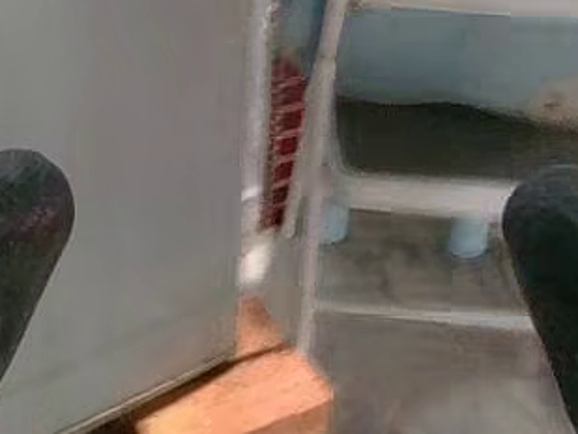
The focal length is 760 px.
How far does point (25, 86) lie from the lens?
0.515 m

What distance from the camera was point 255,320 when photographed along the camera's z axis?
918mm

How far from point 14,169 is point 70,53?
46.7 cm

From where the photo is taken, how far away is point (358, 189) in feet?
2.810

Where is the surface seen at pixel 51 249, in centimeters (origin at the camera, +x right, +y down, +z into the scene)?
(-3.2, 0.4, 9.8)

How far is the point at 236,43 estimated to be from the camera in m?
0.621

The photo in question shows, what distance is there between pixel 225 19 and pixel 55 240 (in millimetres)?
526

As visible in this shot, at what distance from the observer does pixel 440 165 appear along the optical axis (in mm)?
871

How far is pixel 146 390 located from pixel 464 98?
1.636 feet

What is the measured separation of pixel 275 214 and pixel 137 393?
21.91 inches

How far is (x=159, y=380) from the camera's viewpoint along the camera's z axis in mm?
794

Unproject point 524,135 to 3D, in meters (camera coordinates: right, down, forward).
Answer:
(0.277, -0.099, 0.927)

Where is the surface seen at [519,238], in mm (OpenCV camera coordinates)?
(30, 3, 103)

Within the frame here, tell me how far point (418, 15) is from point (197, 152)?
301 mm

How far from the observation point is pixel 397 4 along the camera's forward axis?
77.5 cm

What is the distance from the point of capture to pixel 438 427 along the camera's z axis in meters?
1.054

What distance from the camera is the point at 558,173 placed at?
0.100 meters
